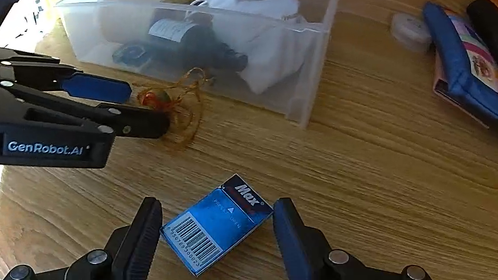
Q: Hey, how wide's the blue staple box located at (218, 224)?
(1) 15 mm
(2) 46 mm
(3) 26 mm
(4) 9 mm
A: (3)
